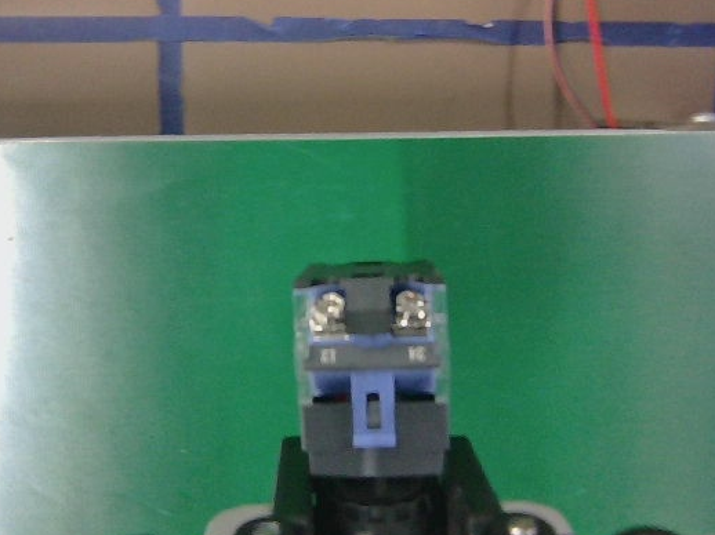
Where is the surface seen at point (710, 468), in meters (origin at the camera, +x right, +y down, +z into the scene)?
(0.130, 0.074, 0.244)

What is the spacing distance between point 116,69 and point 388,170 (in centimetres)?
12.9

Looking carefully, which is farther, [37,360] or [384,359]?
[37,360]

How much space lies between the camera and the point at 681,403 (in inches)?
9.34

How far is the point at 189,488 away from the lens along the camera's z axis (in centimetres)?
22.6

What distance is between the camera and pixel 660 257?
223mm

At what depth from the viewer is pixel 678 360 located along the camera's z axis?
233 millimetres

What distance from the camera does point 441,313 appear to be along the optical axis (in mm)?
137

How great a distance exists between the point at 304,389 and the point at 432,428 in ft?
0.093

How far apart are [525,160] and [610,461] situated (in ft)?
0.378

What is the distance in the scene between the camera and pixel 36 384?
21.2cm

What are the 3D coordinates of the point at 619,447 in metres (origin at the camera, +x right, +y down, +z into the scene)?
(0.094, 0.065, 0.239)

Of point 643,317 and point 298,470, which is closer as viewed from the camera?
point 298,470

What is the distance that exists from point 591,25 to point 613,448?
0.170m

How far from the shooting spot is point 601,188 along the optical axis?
21.5cm

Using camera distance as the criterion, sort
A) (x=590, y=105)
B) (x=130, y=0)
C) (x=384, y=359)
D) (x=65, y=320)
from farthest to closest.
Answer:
(x=590, y=105), (x=130, y=0), (x=65, y=320), (x=384, y=359)

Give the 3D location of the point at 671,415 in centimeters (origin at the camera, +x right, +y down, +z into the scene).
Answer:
(11.3, 5.3, 23.8)

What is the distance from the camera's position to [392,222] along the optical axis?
21.1 cm

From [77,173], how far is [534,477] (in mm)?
190

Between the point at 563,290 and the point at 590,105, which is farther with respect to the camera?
the point at 590,105

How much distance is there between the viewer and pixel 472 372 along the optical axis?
0.227m

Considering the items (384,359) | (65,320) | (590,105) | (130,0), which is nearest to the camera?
(384,359)
